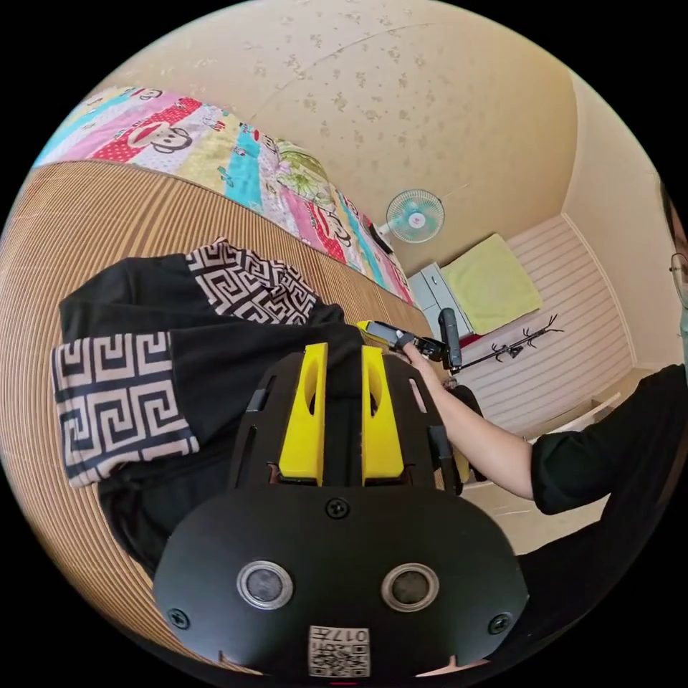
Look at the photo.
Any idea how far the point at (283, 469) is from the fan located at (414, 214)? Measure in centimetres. 130.6 cm.
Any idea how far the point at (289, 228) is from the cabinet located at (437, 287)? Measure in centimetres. 179.9 cm.
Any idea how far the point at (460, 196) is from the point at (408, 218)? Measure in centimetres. 68.1 cm.
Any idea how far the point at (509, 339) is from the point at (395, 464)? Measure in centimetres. 240.9 cm.
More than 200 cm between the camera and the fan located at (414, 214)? No.
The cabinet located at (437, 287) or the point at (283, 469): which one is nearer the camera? The point at (283, 469).
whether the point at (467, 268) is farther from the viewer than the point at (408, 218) Yes.
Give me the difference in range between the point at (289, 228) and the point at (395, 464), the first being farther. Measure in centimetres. 34.2 cm.
